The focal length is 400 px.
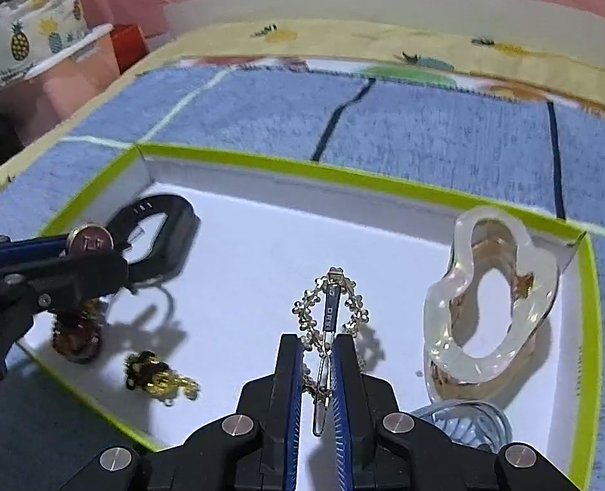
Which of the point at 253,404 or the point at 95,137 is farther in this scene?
the point at 95,137

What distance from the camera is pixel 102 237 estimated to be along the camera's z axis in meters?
0.149

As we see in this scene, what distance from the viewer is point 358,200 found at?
0.203 meters

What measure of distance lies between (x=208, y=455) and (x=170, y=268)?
0.144 meters

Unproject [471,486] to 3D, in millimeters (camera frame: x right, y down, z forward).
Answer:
(33, 48, 62)

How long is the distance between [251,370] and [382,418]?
3.61 inches

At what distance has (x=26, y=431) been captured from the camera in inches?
5.72

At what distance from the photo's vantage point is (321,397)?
124 mm

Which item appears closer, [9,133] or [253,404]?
[253,404]

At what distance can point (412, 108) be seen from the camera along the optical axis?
0.285 metres

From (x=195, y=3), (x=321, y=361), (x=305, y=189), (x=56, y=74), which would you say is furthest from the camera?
(x=195, y=3)

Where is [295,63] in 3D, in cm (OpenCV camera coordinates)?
(-0.8, -19.2, 38.6)

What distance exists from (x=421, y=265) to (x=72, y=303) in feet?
0.512

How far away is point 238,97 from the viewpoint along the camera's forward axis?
1.098 ft

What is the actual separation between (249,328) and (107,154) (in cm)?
22.9

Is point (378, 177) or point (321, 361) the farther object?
point (378, 177)

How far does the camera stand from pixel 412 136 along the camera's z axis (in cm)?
25.6

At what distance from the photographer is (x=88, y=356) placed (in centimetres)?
17.0

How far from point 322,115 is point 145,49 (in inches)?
60.58

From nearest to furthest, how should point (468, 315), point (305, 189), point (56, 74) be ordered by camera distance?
point (468, 315) → point (305, 189) → point (56, 74)

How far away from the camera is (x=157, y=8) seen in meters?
1.415

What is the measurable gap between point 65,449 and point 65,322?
63 mm

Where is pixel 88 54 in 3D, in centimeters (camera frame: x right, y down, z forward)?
(-75.4, -66.8, 111.8)
